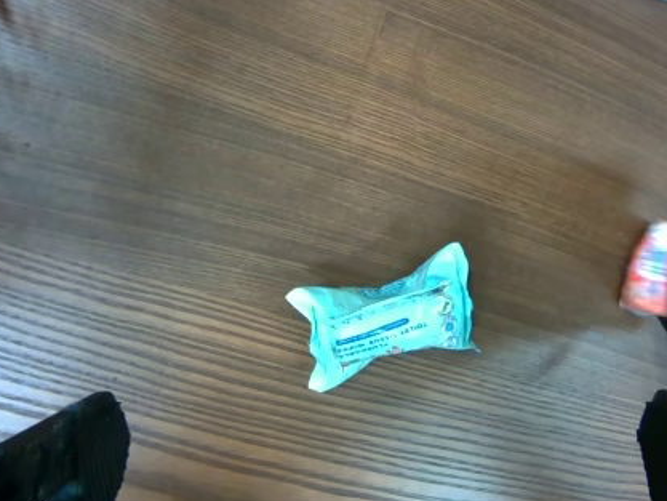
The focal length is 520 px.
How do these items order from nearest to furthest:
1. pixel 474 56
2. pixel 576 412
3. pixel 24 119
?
pixel 24 119, pixel 474 56, pixel 576 412

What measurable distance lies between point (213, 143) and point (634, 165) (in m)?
0.325

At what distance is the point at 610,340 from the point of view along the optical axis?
0.415 meters

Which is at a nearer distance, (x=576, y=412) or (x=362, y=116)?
(x=362, y=116)

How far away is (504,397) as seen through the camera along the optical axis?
0.406 meters

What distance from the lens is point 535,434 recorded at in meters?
0.416

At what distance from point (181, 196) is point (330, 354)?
140mm

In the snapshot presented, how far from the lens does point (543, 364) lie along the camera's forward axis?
407 millimetres

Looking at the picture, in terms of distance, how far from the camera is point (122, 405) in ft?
1.179

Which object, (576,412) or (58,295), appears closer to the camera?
(58,295)

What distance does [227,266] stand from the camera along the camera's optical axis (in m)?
0.357

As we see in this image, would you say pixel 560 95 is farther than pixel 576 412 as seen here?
No

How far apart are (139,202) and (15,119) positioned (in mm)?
84

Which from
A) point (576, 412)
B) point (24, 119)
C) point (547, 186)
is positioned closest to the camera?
point (24, 119)

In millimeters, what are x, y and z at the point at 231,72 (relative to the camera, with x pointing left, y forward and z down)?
(65, 339, -114)

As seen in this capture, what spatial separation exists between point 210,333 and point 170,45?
18.7 centimetres

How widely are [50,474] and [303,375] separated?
302 millimetres

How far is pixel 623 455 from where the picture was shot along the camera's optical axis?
43.5 centimetres

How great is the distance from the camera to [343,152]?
35.8 cm

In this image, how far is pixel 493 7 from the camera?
360 millimetres

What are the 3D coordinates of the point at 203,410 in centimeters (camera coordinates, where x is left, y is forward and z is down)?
(8.7, 36.9, 10.9)

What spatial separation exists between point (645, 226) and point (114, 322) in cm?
40.8

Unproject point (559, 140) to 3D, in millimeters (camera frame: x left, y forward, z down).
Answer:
(-174, 382, -85)
